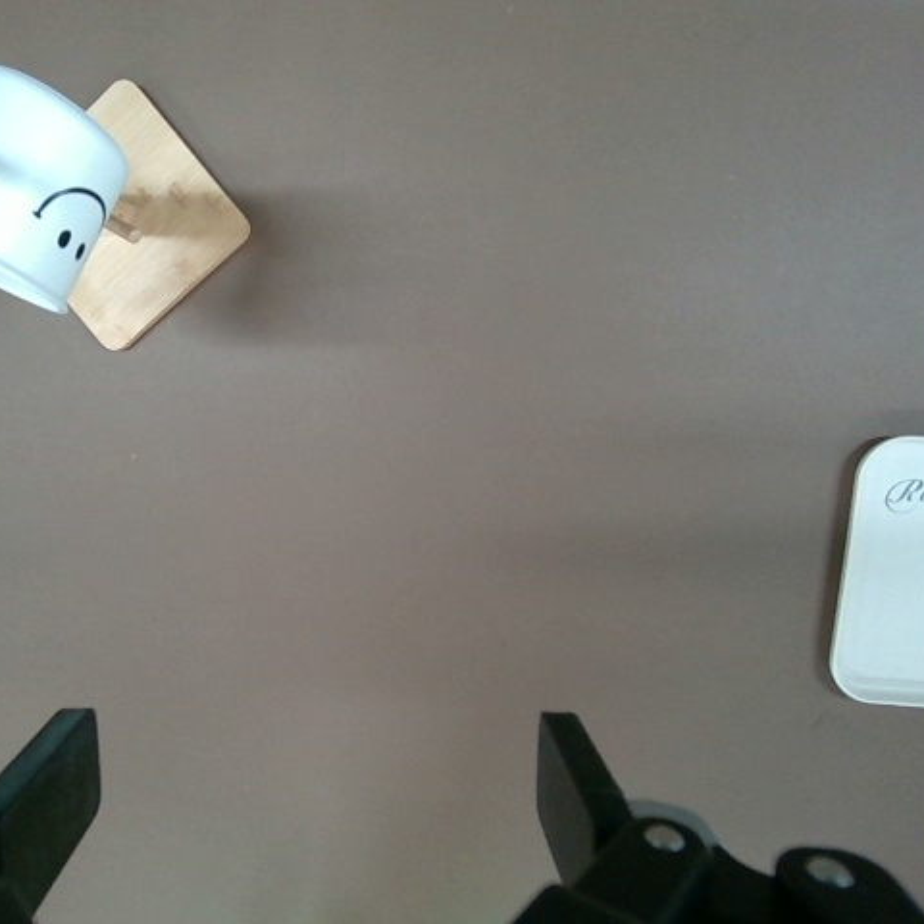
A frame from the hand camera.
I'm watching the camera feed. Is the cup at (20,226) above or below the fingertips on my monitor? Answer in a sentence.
In the camera image, the cup at (20,226) is above the fingertips.
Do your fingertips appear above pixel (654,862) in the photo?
Yes.
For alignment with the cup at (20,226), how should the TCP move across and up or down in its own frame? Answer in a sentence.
Centering the claw on the cup at (20,226) means moving it 14.6 centimetres left and 15.6 centimetres up.
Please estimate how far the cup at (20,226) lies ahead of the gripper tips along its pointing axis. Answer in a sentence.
The cup at (20,226) lies ahead of the gripper tips, along the gripper axis, by 18.3 centimetres.
